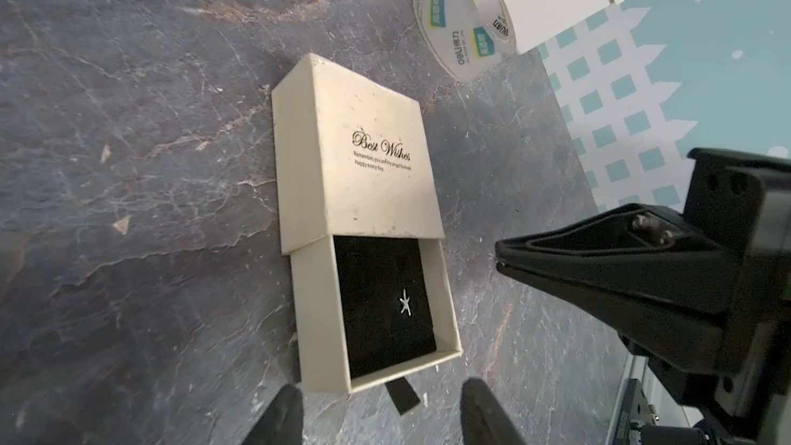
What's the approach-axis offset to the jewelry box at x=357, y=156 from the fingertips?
Estimated 0.090 meters.
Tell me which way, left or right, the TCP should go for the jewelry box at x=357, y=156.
Confirmed: left.
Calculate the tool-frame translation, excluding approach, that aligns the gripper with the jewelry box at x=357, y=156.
It's 0.010 meters left and 0.032 meters up in the gripper's frame.
